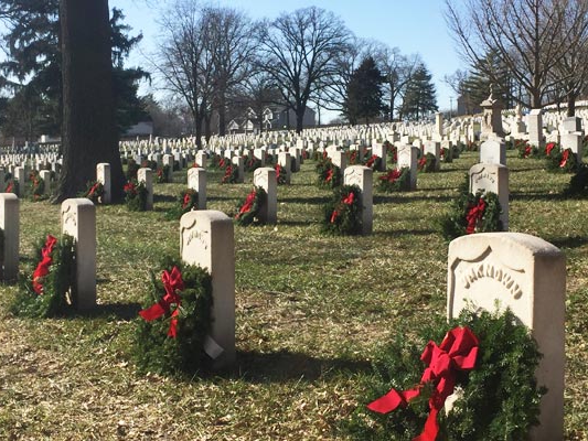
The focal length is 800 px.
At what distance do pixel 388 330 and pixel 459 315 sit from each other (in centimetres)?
243

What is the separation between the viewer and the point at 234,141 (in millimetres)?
46948

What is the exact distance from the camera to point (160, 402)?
5.01 metres

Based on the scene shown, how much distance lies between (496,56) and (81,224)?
25247 millimetres

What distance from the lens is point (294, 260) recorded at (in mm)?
9500

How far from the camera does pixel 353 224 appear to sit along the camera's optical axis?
11.3 metres

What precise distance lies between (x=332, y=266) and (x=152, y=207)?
870cm

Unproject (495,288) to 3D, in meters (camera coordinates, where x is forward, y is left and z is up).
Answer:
(3.71, -0.94, -0.31)

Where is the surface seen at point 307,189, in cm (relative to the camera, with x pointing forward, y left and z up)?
(1825, -30, 72)

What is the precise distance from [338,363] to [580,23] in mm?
26220

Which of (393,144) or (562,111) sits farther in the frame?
(562,111)

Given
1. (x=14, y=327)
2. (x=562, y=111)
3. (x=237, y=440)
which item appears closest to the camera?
(x=237, y=440)

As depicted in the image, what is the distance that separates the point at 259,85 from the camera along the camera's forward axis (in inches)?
2492

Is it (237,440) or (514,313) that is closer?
(514,313)

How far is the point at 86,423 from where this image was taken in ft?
15.7

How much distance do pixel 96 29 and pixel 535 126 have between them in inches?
542

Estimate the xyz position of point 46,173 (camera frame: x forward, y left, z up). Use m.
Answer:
(21.99, 6.82, 1.29)

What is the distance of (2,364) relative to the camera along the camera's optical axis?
6.14 m

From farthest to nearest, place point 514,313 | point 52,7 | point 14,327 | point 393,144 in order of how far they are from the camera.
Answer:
point 52,7, point 393,144, point 14,327, point 514,313

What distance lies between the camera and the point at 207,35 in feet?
175

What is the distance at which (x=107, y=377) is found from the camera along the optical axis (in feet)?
18.4

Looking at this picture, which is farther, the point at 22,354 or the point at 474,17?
the point at 474,17

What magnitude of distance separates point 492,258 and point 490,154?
1174 cm
